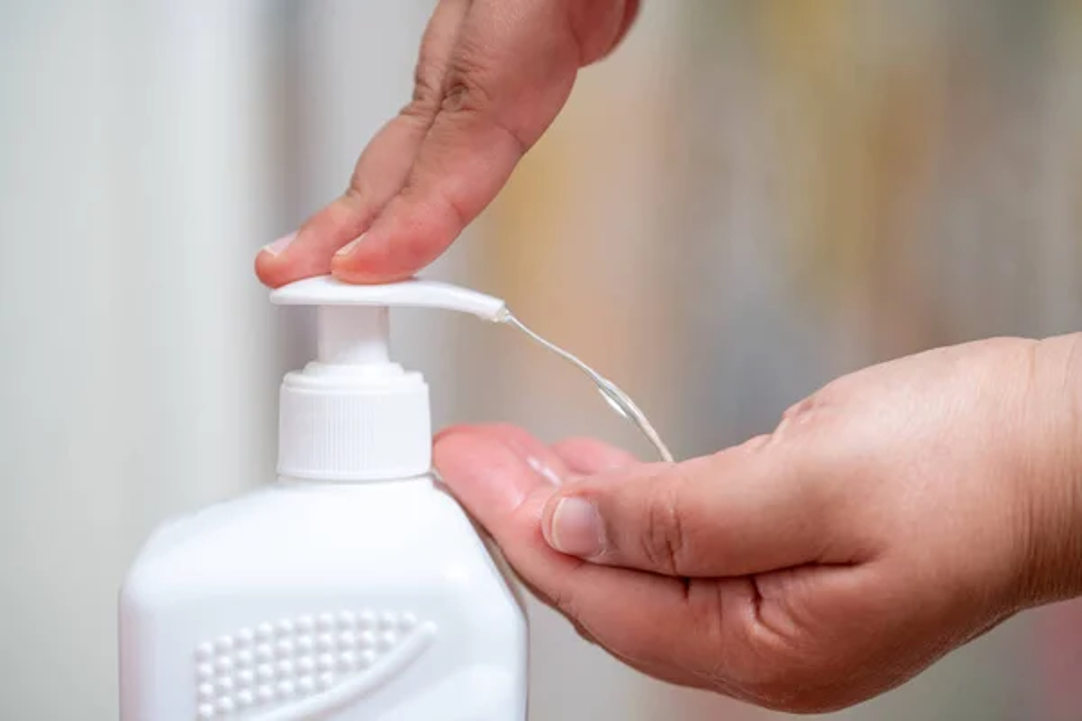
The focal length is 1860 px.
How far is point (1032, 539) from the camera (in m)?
0.349
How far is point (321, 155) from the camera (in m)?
0.507
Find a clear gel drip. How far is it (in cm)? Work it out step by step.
Location: (601, 384)
Opposite edges: (504, 309), (671, 455)
Span in pixels = sqrt((671 - 504)^2 + (455 - 309)^2) = 222 px
Physical span: about 4.8 cm
Depth = focal length * physical span / span in pixels = 1860 * 4.8 / 222 = 40.2 cm
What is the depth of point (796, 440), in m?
0.350
